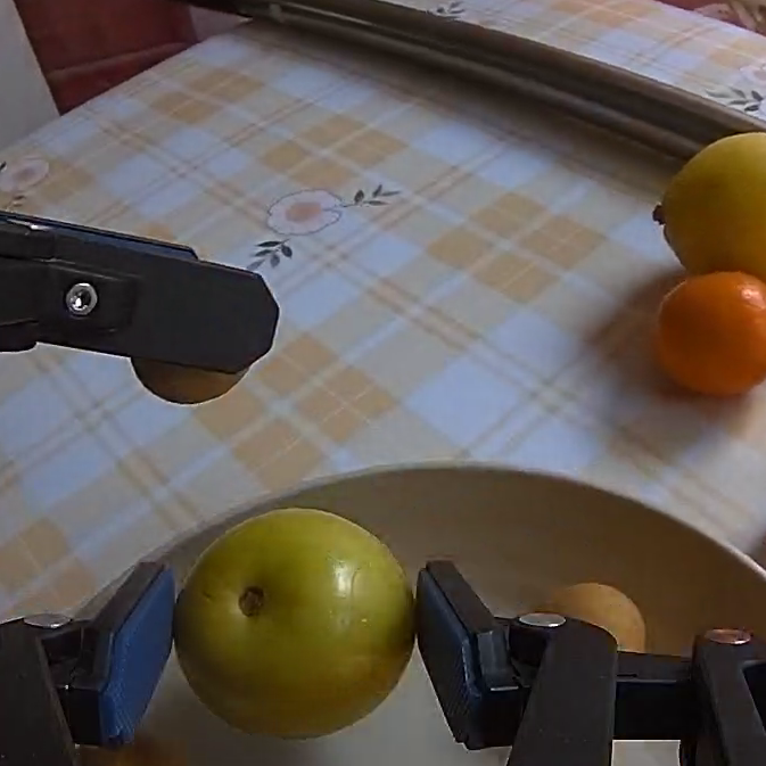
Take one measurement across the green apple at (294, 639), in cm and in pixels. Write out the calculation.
True size: about 3.7 cm
Edge pixels: (294, 508), (294, 739)
Size in the image = 739 - 508 = 231 px
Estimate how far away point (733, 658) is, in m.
0.08
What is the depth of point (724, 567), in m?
0.17
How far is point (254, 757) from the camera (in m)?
0.19
